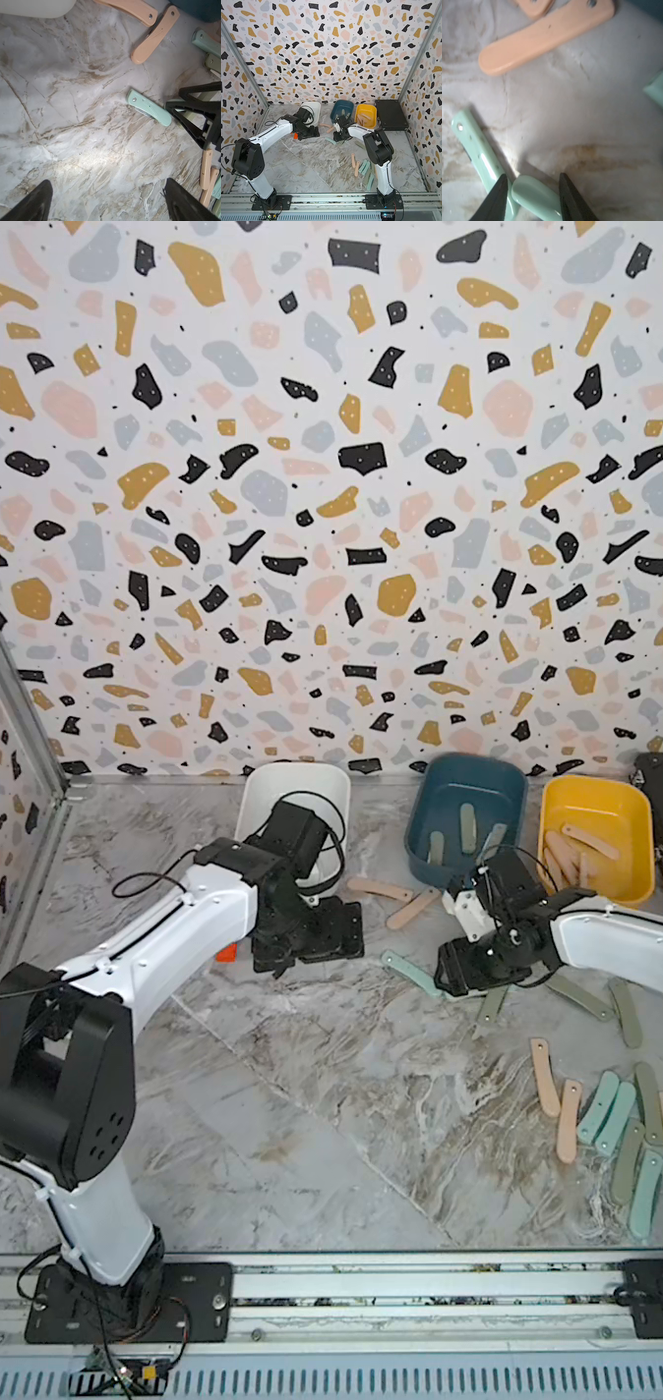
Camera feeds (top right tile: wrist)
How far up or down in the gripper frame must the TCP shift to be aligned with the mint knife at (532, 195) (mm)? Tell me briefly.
Just 10 mm down.
